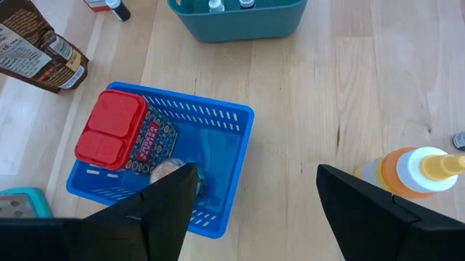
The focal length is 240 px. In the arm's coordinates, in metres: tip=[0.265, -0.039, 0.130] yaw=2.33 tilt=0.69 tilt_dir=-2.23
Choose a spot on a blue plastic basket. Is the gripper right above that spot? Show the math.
Blue plastic basket: at (213, 122)
Spot straight below the gripper: (261, 196)
Error right in the image ≈ -0.047 m
Error up in the image ≈ 0.075 m
Image right, in the arm's axes = (cos(yaw), sin(yaw)) = (cos(2.33), sin(2.33)) = (-0.688, 0.725)
Image up, in the arm's axes = (-sin(yaw), cos(yaw)) = (-0.725, -0.688)
Move = error right × image right + error up × image up = -0.047 × (-0.688, 0.725) + 0.075 × (-0.725, -0.688) = (-0.022, -0.086) m
New position = tip + move = (0.265, -0.039) + (-0.022, -0.086) = (0.243, -0.125) m
Length of the move = √((-0.022)² + (-0.086)²) = 0.089 m
Lined up (within 0.02 m)? 0.089 ≥ 0.02, so no
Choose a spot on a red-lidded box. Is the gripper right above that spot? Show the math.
Red-lidded box: at (126, 141)
Spot straight below the gripper: (261, 196)
Error right in the image ≈ -0.106 m
Error up in the image ≈ 0.038 m
Image right, in the arm's axes = (cos(yaw), sin(yaw)) = (cos(2.33), sin(2.33)) = (-0.688, 0.725)
Image up, in the arm's axes = (-sin(yaw), cos(yaw)) = (-0.725, -0.688)
Move = error right × image right + error up × image up = -0.106 × (-0.688, 0.725) + 0.038 × (-0.725, -0.688) = (0.045, -0.103) m
New position = tip + move = (0.265, -0.039) + (0.045, -0.103) = (0.310, -0.142) m
Length of the move = √(0.045² + (-0.103)²) = 0.112 m
Lined up (within 0.02 m)? 0.112 ≥ 0.02, so no
